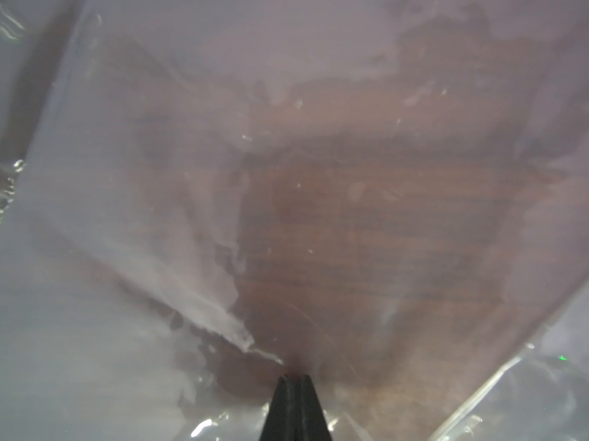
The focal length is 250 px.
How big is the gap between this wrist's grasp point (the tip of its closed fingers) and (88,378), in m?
0.081

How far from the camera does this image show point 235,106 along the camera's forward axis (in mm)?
85

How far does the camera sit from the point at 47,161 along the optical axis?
8.9cm

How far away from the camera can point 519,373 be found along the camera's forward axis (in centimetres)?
8.7

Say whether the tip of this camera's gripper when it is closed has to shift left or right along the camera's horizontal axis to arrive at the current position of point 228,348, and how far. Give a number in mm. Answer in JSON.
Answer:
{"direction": "left", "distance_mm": 23}

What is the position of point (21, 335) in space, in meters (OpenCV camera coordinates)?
(-0.107, 0.042, 0.093)

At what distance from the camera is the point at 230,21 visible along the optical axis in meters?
0.084

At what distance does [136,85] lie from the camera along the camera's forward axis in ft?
0.283

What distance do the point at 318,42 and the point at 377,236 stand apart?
0.205ft

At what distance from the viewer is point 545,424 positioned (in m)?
0.087

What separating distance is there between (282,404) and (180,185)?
7.3 centimetres

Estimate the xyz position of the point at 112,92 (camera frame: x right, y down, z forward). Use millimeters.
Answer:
(-63, -41, 87)

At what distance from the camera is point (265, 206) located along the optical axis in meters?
0.087

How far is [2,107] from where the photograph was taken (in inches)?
3.47

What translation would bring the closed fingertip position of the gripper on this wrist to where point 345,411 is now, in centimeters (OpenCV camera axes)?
(2.1, 1.3, 0.0)

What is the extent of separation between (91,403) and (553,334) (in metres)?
0.176

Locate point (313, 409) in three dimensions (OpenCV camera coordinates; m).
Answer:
(0.005, 0.047, 0.064)

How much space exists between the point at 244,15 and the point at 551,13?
0.092 metres

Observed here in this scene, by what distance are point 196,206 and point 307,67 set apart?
57mm

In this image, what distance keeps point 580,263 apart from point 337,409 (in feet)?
0.315

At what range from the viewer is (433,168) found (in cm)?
8.3
